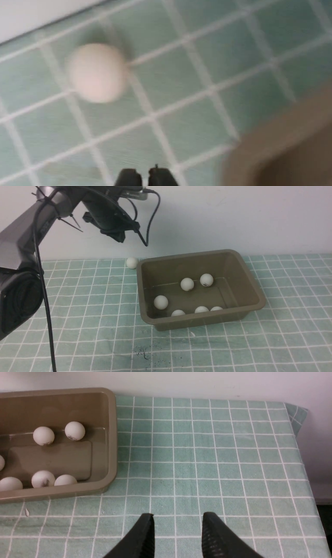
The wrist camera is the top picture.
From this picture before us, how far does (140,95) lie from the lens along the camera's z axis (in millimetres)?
267

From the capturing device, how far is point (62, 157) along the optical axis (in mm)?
261

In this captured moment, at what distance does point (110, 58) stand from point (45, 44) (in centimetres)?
4.7

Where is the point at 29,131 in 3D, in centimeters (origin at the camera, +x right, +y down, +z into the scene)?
(-9.3, 2.7, 26.1)

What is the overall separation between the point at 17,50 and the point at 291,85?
0.190 m

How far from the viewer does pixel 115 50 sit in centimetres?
26.8

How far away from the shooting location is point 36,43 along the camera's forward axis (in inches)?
10.46

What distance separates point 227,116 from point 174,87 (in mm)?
41

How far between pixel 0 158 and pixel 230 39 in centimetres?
17.7

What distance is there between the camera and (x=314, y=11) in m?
0.282

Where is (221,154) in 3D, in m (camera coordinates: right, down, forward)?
(0.038, 0.042, 0.267)

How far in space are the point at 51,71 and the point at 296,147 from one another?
0.174 m

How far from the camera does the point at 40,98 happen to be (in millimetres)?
263

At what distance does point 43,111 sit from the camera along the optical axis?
26.2cm

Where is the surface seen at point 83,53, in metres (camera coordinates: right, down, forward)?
(-0.057, -0.027, 0.265)

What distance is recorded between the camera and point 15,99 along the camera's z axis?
0.262 meters

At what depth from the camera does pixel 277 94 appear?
27.4 cm

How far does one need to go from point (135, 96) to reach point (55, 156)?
68mm
